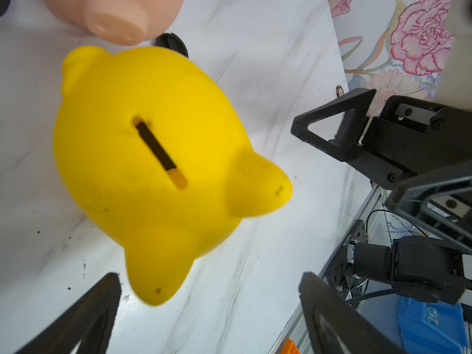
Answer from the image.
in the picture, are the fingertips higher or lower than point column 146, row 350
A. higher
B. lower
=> A
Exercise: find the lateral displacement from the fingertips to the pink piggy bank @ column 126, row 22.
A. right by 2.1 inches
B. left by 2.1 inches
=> B
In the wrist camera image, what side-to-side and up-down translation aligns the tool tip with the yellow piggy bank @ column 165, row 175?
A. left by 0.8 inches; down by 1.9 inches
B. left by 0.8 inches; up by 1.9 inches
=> B
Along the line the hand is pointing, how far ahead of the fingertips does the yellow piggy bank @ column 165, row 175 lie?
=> 0.5 inches
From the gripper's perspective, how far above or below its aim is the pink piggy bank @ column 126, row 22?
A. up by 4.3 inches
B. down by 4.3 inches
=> A
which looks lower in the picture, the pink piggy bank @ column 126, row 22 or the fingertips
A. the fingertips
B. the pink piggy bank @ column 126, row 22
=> A
